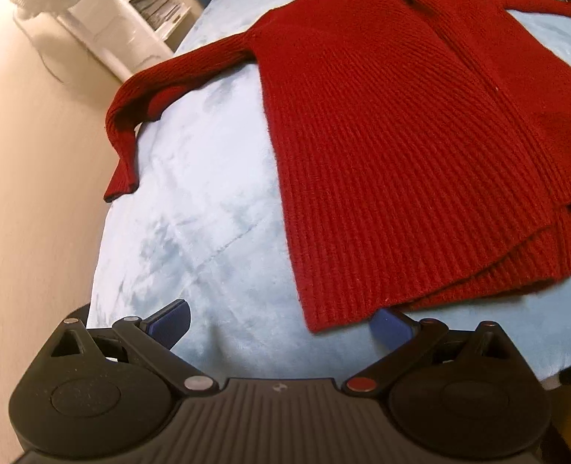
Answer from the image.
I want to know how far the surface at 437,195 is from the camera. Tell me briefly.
It's about 13.6cm away.
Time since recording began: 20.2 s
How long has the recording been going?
The recording has been going for 20.2 s.
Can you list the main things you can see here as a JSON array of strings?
["red ribbed knit garment", "light blue fabric", "black gripper"]
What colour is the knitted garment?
The knitted garment is red.
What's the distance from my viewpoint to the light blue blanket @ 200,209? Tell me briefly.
The camera is 23.0cm from the light blue blanket @ 200,209.
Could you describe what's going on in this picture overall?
A ribbed red knit garment is spread out on a pale blue, mottled fabric surface, with one sleeve stretching off to the left. At the bottom of the view is a dark gripper with two rounded black pads, close to the garment's lower edge.
